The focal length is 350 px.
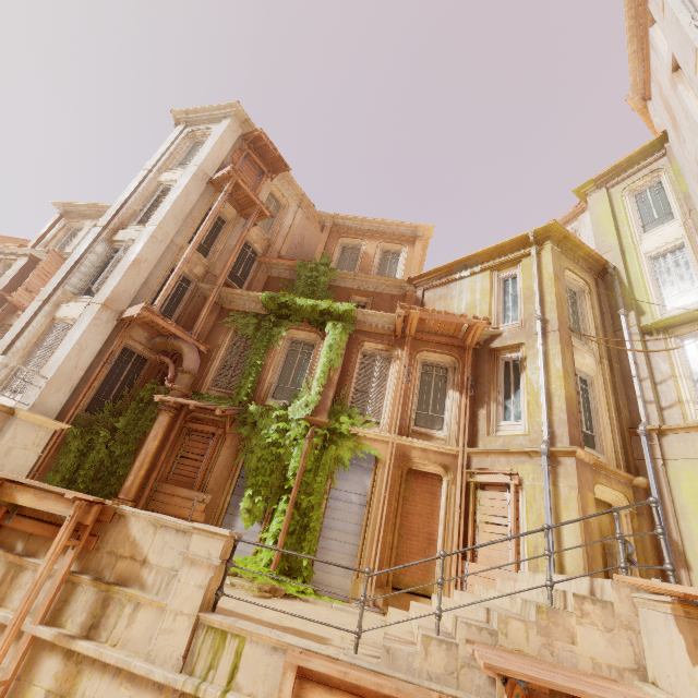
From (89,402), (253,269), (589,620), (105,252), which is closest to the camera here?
(589,620)

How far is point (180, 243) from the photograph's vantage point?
14336mm

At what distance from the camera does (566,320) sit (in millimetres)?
11531

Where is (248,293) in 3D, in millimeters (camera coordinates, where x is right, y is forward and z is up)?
(-4036, 13961, 2203)

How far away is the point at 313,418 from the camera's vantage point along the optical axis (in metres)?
11.5

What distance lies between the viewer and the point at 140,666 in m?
4.63

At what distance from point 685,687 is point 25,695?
26.2ft

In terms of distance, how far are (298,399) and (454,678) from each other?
8721mm

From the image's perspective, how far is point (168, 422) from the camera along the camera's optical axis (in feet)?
36.5

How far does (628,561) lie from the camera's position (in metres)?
8.58

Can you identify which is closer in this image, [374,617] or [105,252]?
[374,617]

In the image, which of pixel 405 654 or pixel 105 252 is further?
pixel 105 252

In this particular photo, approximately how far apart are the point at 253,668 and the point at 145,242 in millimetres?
13354

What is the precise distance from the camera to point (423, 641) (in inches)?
179

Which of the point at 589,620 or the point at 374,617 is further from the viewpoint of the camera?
the point at 374,617

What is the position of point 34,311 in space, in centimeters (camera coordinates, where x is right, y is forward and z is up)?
(-1098, 1218, 131)

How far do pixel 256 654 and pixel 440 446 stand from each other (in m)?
7.71

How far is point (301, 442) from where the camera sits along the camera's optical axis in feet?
36.6

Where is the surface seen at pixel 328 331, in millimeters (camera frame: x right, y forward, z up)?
(-765, 13227, 682)

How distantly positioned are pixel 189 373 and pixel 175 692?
873 centimetres

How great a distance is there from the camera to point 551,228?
1290 centimetres

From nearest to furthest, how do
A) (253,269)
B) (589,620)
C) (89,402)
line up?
(589,620)
(89,402)
(253,269)

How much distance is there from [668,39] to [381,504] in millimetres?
17982
